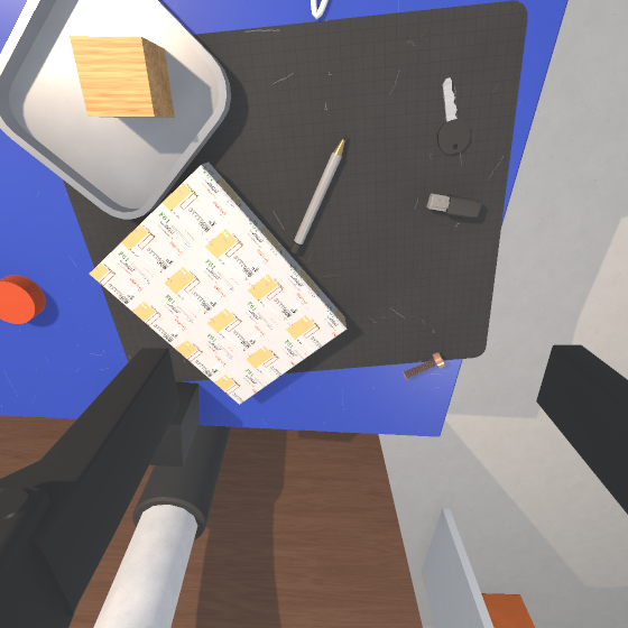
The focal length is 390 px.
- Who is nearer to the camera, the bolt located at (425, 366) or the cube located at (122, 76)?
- The cube
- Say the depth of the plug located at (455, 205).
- 32 cm
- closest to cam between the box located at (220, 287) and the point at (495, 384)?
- The box located at (220, 287)
